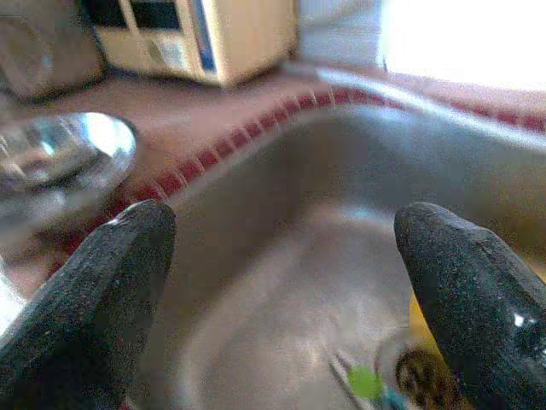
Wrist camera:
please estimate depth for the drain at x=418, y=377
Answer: ~28.8 cm
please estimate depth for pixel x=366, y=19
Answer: ~38.0 cm
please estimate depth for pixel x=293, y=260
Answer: ~38.1 cm
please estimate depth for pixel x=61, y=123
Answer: ~27.3 cm
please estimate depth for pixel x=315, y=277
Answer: ~36.9 cm
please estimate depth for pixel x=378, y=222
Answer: ~38.8 cm
